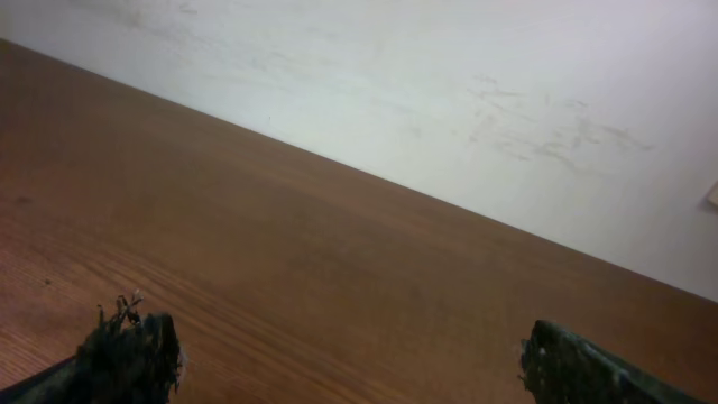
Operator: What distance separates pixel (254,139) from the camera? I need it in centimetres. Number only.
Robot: 65.7
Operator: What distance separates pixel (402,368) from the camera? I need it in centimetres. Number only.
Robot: 30.7
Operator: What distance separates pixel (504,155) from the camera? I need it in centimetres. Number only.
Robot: 57.4
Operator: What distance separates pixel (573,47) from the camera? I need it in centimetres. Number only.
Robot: 49.1
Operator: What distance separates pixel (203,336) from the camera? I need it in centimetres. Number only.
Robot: 28.6
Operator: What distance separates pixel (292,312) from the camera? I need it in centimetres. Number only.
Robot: 33.0
